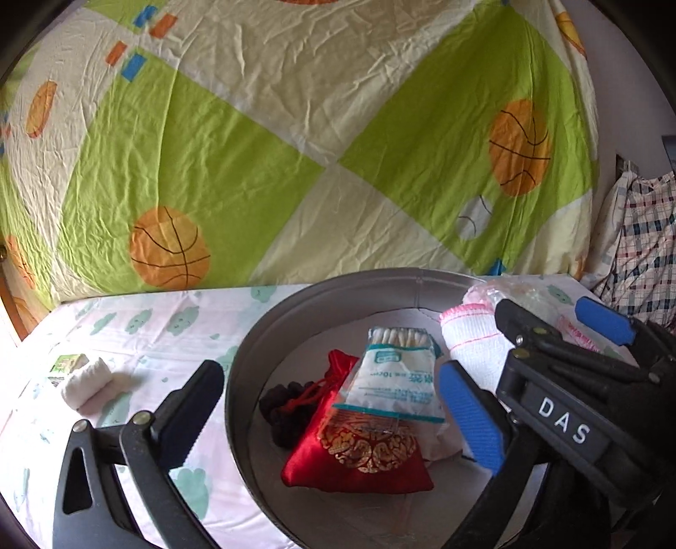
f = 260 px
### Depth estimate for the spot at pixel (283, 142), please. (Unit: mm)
264 mm.

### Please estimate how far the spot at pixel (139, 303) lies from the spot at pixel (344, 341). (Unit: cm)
36 cm.

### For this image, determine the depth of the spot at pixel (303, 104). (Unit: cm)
24 cm.

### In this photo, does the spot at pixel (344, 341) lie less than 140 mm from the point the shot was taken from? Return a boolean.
False

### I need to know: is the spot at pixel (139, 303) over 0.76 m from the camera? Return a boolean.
False

